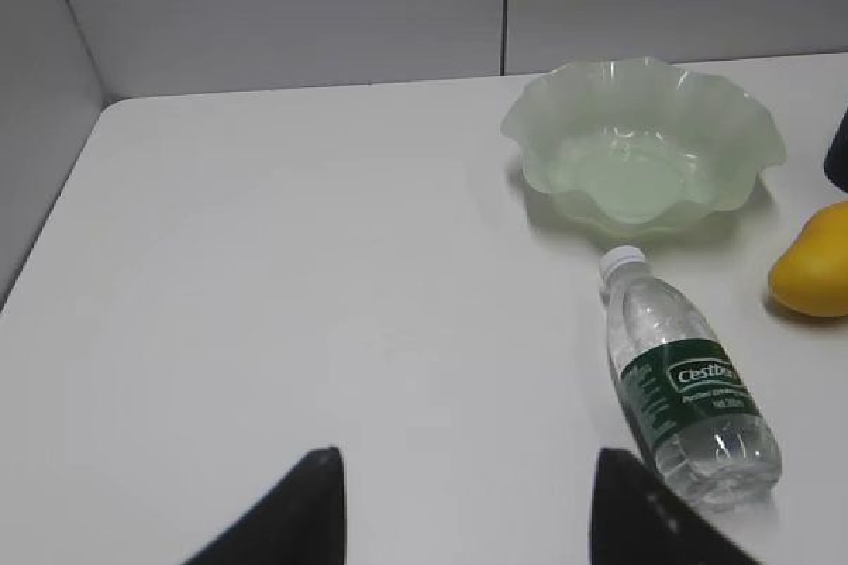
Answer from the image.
| sideways alignment to the mango | Right 24.2 centimeters. |
| the mango along-axis offset from fingertips | 32.2 centimeters. |
